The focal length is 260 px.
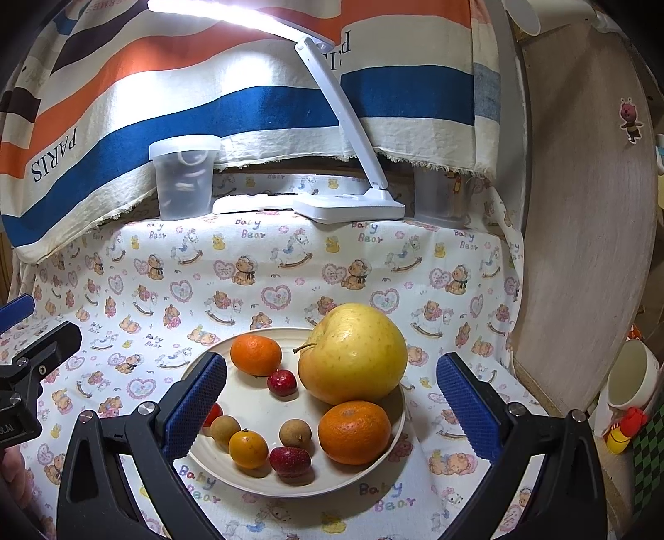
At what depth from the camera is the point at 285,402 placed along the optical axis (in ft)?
0.677

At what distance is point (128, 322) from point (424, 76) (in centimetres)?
49.6

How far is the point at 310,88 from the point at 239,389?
40.0cm

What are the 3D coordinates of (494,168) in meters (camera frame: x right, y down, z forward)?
(0.157, -0.109, 0.193)

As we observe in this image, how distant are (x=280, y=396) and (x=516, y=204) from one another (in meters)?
0.383

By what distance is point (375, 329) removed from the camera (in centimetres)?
18.6

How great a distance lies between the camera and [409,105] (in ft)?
0.702

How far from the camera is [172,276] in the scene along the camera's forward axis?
286mm

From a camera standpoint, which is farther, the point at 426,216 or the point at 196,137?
the point at 426,216

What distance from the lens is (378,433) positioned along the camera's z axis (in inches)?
5.61

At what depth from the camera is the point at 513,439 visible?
4.7 centimetres

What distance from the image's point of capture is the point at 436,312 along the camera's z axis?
295 mm

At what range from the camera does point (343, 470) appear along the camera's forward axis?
14.0 centimetres

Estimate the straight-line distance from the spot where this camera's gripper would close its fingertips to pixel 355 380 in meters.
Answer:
0.057

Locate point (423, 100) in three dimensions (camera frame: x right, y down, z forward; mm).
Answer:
(95, -186, 204)

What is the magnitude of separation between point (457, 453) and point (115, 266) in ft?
1.550

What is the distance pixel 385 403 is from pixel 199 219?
0.284 meters

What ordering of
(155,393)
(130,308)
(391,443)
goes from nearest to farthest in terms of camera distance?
(391,443), (155,393), (130,308)

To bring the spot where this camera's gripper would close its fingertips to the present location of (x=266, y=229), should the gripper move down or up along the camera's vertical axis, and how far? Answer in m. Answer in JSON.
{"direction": "up", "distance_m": 0.093}

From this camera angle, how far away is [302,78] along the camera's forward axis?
0.282 m

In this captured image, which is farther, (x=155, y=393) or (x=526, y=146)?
(x=526, y=146)

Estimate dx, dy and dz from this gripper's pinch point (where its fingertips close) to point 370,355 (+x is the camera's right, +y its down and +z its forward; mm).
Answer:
(26, 17, 45)

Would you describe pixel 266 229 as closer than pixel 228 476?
No

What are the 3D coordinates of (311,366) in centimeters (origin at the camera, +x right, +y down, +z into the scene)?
(-1.6, 6.6, 18.7)

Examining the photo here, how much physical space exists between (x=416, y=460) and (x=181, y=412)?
0.568ft

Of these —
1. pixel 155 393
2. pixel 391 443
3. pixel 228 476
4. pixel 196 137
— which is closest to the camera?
pixel 228 476

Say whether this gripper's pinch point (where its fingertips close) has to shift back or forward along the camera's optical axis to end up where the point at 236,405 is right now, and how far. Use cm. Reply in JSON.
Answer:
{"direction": "forward", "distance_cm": 6.6}
